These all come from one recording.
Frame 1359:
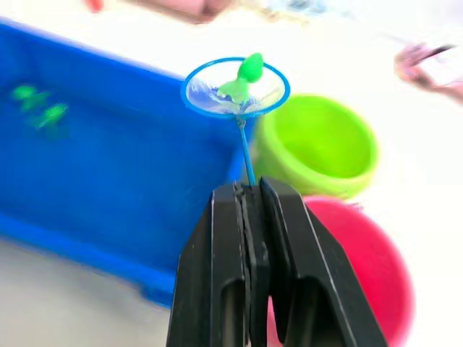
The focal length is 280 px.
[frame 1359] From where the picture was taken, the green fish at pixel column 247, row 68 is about 19.1 cm away.
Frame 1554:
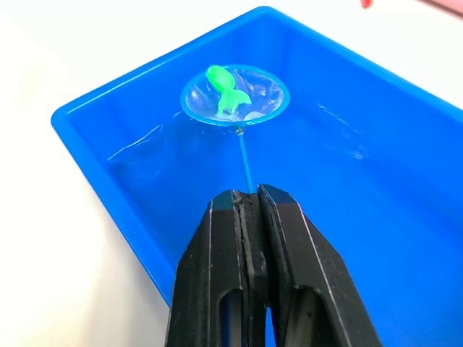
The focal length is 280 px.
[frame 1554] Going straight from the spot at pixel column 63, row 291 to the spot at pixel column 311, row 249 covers 20.2 cm.
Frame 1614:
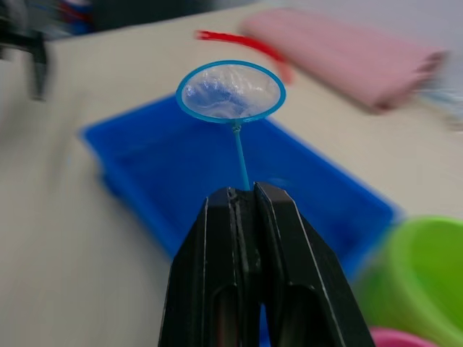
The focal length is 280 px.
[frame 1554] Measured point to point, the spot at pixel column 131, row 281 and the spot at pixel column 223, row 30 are 19.5 cm apart.
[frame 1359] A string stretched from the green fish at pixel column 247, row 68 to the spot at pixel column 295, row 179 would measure 9.3 cm.
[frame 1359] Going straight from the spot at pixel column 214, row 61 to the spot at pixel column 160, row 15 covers 39.3 cm.
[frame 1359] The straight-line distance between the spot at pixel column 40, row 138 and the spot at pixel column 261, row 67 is 23.9 cm.
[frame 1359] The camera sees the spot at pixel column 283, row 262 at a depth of 6.1 cm.
